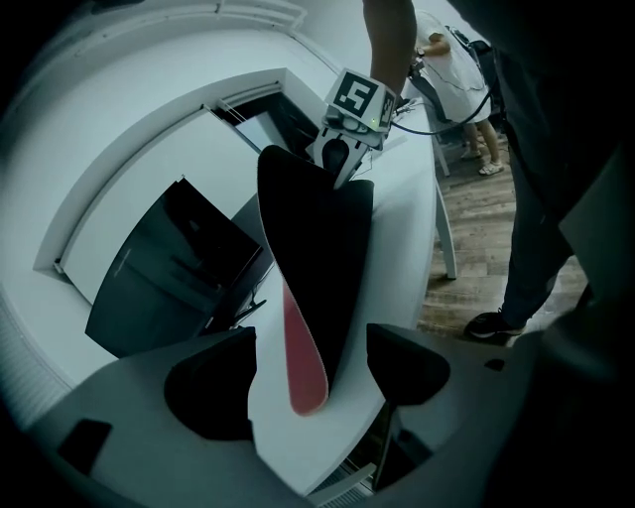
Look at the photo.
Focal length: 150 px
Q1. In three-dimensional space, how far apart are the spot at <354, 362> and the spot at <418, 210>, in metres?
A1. It's about 0.271 m.

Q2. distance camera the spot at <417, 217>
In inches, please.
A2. About 9.2 in.

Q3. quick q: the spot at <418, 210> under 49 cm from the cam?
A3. Yes.

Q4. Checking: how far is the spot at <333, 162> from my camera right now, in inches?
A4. Somewhere near 9.9 in.

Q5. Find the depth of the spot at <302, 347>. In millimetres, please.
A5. Maybe 231 mm.

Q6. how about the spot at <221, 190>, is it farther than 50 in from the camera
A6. No.

